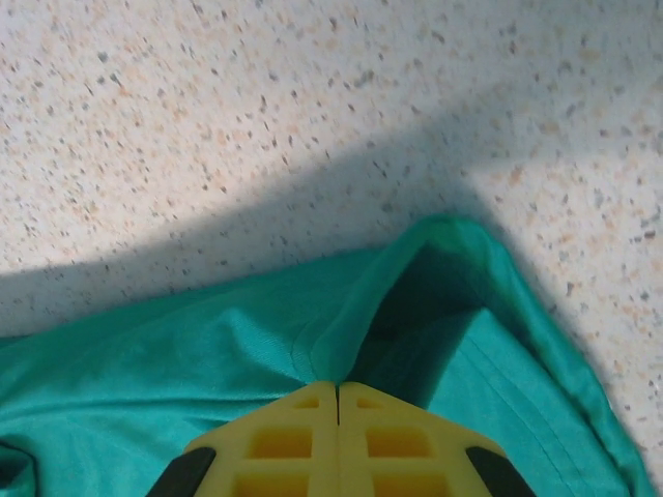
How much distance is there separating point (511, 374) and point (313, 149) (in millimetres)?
107

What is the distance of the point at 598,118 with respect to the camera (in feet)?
0.393

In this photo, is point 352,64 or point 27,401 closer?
point 352,64

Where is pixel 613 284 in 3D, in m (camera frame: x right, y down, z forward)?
(0.091, 0.010, 0.131)

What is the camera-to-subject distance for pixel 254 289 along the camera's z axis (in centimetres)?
16.1

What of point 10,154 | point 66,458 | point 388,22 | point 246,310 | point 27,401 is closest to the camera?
point 388,22

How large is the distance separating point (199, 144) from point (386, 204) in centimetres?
7.8

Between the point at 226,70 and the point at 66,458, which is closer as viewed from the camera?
the point at 226,70

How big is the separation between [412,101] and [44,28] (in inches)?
6.11

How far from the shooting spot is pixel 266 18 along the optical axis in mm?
139

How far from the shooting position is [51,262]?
7.94 inches

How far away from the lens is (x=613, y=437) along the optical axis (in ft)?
0.462

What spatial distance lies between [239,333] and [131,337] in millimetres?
62

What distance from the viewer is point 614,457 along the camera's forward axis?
0.468 feet

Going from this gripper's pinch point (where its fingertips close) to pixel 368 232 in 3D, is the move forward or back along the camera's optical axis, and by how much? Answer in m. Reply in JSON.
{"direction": "forward", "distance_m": 0.057}

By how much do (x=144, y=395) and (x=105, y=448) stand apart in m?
0.065

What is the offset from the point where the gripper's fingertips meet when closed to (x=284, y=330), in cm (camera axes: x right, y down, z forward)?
(-1.9, -0.6, 5.6)

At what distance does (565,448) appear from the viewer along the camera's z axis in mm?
146

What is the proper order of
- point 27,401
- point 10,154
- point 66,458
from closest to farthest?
point 10,154 → point 27,401 → point 66,458

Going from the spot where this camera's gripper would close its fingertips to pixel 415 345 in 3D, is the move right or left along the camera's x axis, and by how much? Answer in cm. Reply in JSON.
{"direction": "right", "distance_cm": 2.8}

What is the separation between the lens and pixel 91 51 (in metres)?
0.162

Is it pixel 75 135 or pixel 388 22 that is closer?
pixel 388 22

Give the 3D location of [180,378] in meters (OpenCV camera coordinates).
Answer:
(-0.069, 0.057, 0.182)

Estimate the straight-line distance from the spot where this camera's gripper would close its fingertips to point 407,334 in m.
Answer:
0.061

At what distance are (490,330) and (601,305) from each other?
0.037 metres

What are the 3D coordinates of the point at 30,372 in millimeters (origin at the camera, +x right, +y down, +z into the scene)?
(-159, 63, 210)

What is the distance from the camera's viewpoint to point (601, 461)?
0.143 metres
